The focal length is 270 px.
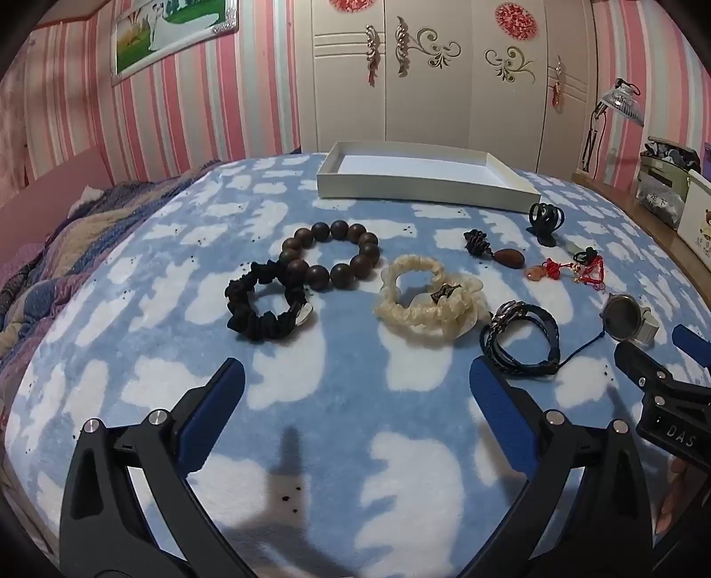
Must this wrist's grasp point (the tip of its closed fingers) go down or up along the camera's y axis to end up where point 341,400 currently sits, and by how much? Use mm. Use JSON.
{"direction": "down", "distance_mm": 31}

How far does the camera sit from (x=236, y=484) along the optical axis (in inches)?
4.00

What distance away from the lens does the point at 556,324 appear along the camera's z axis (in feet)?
0.54

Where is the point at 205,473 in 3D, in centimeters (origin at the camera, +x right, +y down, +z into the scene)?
(-8.0, 10.1, 10.4)

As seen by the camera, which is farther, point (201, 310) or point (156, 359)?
point (201, 310)

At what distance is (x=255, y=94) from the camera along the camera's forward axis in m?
1.46

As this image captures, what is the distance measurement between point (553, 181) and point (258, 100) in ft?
5.97

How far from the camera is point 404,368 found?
16.2cm

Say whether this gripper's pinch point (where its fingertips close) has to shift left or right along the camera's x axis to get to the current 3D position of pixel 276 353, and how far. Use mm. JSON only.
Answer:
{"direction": "left", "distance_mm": 52}

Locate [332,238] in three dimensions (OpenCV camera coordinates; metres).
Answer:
(-0.024, -0.047, 0.283)

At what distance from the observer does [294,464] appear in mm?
114

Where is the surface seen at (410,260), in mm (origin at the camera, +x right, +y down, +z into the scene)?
(41, -17, 201)

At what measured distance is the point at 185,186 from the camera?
1.16 metres

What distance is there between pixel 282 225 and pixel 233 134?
73.46 inches

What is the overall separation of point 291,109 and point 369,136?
799mm

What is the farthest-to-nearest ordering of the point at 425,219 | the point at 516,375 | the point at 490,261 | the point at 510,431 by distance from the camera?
the point at 425,219 > the point at 490,261 > the point at 516,375 > the point at 510,431

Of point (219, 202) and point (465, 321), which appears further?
point (219, 202)

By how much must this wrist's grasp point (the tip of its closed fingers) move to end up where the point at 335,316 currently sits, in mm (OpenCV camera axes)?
(-14, -11, 66)

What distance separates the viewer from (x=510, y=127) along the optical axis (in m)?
1.01

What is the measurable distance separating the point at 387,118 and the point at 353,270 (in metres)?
1.13

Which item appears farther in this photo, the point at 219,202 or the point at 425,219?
the point at 219,202

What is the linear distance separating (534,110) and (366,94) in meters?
0.83

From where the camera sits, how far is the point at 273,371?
0.525 feet

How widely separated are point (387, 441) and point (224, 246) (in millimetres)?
248

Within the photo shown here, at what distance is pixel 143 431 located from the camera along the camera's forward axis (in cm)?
5.3

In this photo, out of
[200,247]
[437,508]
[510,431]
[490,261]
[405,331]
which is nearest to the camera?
[510,431]

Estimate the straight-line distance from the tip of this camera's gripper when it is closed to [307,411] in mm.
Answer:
46
